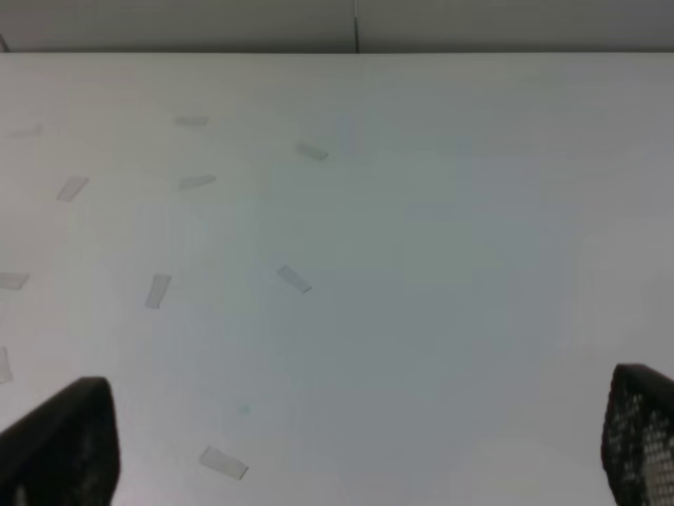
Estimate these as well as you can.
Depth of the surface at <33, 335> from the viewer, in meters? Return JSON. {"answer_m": 0.445}
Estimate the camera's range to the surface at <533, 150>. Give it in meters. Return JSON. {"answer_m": 0.538}
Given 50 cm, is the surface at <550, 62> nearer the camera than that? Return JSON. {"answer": false}
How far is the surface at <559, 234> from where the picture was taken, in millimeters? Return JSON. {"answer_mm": 477}
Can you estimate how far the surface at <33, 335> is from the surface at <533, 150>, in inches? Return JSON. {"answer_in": 16.1}
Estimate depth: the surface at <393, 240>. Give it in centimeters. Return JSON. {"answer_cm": 48.3}
